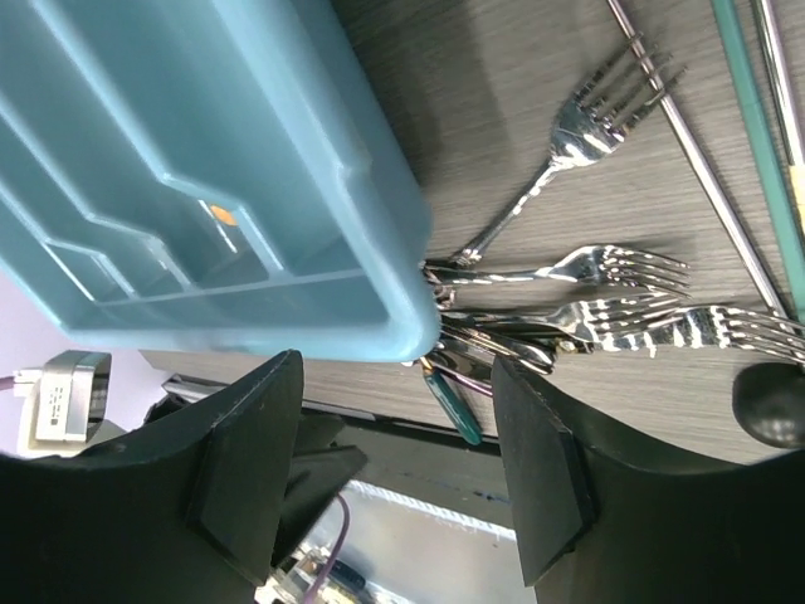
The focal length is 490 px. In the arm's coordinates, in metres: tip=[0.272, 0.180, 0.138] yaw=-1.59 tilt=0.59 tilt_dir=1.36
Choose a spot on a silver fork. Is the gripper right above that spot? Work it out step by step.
Silver fork: at (601, 112)
Spot straight below the gripper: (543, 188)
Error right in the picture ≈ 0.014 m
Error up in the picture ≈ 0.037 m
Picture right, in the arm's axes = (cos(yaw), sin(yaw)) = (cos(-1.59), sin(-1.59)) = (-0.019, -1.000)
Picture up, in the arm's axes = (-sin(yaw), cos(yaw)) = (1.000, -0.019)
Move = error right × picture right + error up × picture up = 0.014 × (-0.019, -1.000) + 0.037 × (1.000, -0.019) = (0.037, -0.015) m
Goal = tip + move = (0.272, 0.180) + (0.037, -0.015) = (0.309, 0.165) m
Distance to move = √(0.037² + (-0.015)²) = 0.040 m
Lined up (within 0.02 m)? 0.040 ≥ 0.02, so no
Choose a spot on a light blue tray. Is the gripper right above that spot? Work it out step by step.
Light blue tray: at (210, 191)
Spot straight below the gripper: (543, 188)
Error right in the picture ≈ -0.152 m
Error up in the picture ≈ -0.020 m
Picture right, in the arm's axes = (cos(yaw), sin(yaw)) = (cos(-1.59), sin(-1.59)) = (-0.019, -1.000)
Picture up, in the arm's axes = (-sin(yaw), cos(yaw)) = (1.000, -0.019)
Move = error right × picture right + error up × picture up = -0.152 × (-0.019, -1.000) + (-0.020) × (1.000, -0.019) = (-0.017, 0.152) m
Goal = tip + move = (0.272, 0.180) + (-0.017, 0.152) = (0.255, 0.332) m
Distance to move = √((-0.017)² + 0.152²) = 0.153 m
Lined up (within 0.02 m)? 0.153 ≥ 0.02, so no
